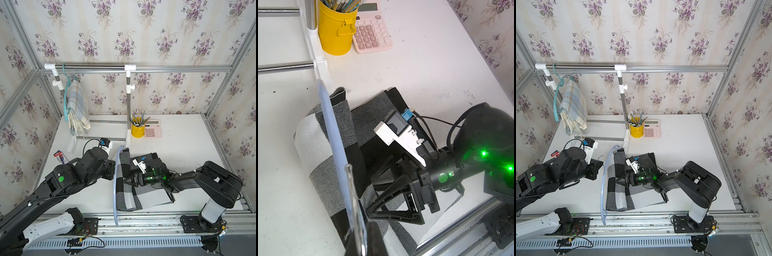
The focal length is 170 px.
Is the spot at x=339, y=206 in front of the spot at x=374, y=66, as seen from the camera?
Yes

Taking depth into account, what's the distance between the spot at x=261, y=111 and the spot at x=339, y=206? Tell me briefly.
roughly 253 mm

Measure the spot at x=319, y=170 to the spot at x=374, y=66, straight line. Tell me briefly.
It's about 325 mm.

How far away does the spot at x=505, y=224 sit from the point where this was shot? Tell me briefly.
Roughly 443 mm from the viewpoint.

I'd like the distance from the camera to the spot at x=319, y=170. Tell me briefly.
Around 262 mm.

